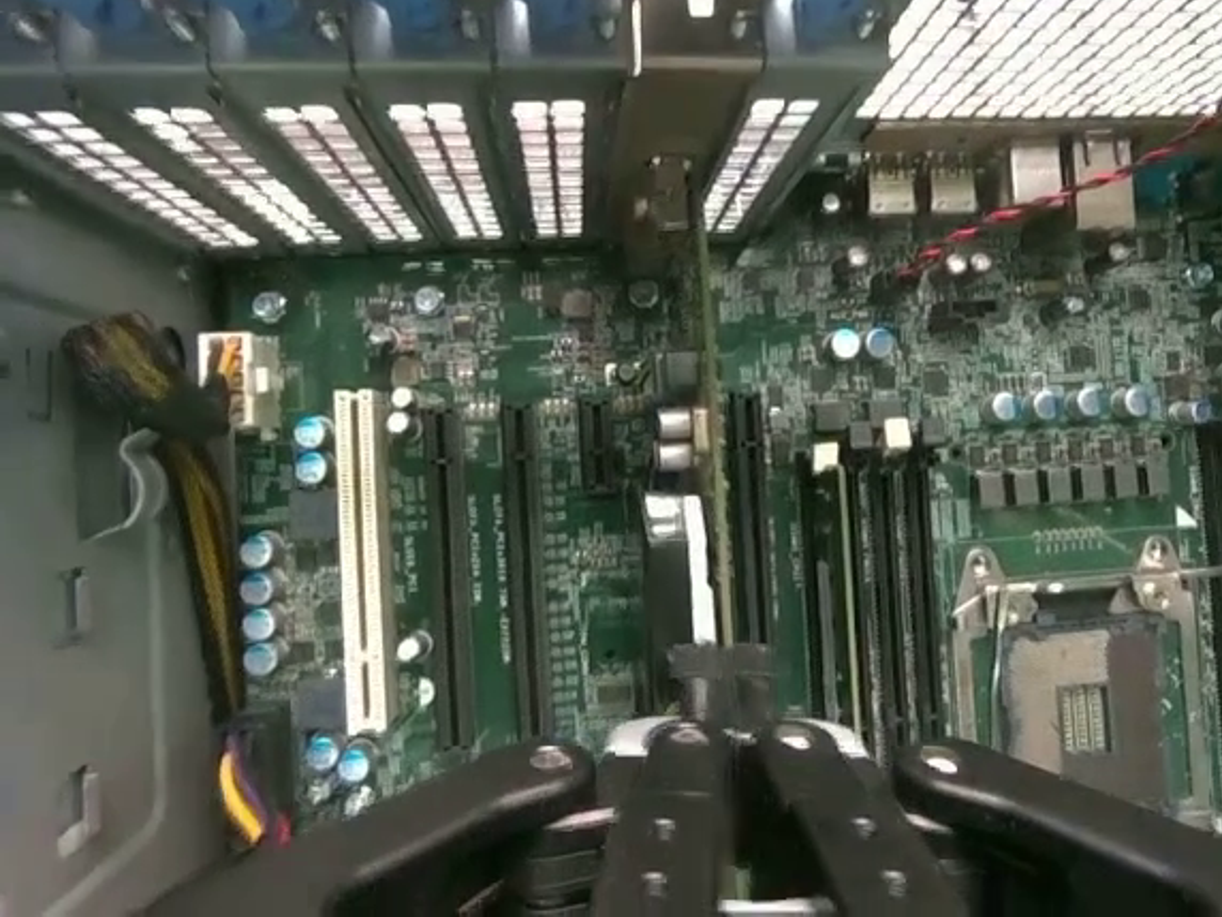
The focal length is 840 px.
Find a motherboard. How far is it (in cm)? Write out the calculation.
Location: (936, 462)
Edge pixels: (237, 493), (1200, 498)
Size in the image = √((1200 - 237)² + (498 - 493)²) = 963 px
Actual size ≈ 27.7 cm
Distance from the camera = focal length · actual size / size in the image = 840 · 27.7 / 963 = 24.2 cm
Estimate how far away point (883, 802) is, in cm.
9.3
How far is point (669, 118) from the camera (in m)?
0.15
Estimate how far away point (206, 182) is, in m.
0.17
